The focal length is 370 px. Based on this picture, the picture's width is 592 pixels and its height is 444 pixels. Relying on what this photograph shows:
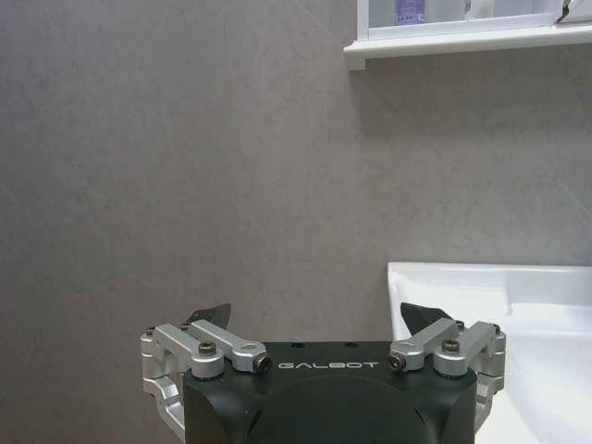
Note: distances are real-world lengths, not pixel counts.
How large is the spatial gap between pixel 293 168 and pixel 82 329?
7.91 inches

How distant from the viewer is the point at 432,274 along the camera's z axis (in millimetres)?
199

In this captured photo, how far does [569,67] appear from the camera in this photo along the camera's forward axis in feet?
0.581

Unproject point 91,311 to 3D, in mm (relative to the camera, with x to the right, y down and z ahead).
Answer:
(-151, 62, 262)

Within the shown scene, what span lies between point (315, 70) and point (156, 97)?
0.098 meters

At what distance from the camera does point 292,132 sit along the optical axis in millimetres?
208

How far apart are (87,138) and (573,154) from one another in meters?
0.284

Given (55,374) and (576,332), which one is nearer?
(576,332)

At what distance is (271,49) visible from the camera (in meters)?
0.201

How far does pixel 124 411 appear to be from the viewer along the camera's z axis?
0.893ft

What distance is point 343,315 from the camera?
0.226 meters

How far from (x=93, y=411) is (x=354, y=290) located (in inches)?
8.95

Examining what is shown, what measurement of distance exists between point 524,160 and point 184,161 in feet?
0.629

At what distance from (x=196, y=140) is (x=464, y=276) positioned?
0.567ft

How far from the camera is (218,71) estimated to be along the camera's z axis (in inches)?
8.21

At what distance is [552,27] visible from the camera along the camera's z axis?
0.156 meters

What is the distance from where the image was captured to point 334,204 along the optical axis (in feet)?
0.694

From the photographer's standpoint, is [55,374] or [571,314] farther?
[55,374]

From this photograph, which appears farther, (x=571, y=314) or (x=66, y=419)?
(x=66, y=419)

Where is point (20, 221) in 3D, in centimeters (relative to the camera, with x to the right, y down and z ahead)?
(-20.0, -0.3, 25.9)

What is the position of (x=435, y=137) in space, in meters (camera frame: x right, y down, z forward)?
(0.073, -0.048, 0.194)
